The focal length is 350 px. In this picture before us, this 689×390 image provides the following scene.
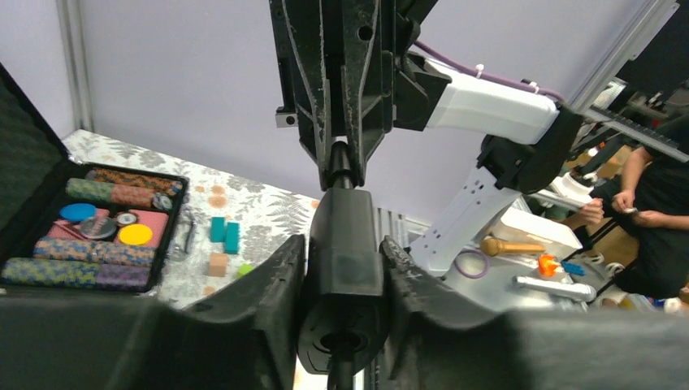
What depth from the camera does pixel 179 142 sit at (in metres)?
0.850

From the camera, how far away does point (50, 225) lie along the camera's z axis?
22.34 inches

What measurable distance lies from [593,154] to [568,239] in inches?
18.76

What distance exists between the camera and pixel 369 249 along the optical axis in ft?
0.374

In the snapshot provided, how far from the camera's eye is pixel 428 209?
94.2 cm

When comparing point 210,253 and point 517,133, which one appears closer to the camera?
point 517,133

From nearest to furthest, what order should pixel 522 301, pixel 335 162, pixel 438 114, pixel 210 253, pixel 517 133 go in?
pixel 335 162 < pixel 438 114 < pixel 517 133 < pixel 210 253 < pixel 522 301

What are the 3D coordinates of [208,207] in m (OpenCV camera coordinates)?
(-0.294, 0.019, 0.744)

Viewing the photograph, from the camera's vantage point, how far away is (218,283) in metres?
0.612

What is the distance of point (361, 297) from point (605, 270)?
8.433 feet

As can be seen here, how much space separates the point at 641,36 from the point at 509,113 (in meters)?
0.490

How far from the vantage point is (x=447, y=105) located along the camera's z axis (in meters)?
0.354

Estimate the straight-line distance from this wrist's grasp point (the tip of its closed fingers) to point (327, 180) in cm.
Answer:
2.8

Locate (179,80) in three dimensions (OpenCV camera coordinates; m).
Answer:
(-0.364, -0.259, 0.761)

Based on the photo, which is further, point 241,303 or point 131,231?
point 131,231

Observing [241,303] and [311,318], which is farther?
[311,318]

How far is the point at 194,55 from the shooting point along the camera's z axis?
72.9 cm

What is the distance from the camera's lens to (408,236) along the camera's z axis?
889 millimetres

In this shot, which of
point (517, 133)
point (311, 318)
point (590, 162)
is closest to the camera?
point (311, 318)

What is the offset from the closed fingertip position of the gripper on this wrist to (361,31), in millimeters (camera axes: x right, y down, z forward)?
(10, -105, 30)

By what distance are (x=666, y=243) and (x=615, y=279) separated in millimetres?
376

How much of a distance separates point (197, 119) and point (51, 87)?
280mm

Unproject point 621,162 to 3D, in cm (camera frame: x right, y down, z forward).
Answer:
(157.3, -20.4, 197.0)

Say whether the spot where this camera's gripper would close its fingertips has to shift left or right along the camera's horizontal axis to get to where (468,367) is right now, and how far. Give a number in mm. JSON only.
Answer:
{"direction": "right", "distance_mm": 19}

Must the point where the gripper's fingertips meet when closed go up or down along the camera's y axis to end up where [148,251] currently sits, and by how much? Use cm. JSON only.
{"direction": "down", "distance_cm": 6.7}

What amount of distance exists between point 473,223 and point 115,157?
757 millimetres

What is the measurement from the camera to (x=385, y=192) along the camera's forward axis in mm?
914
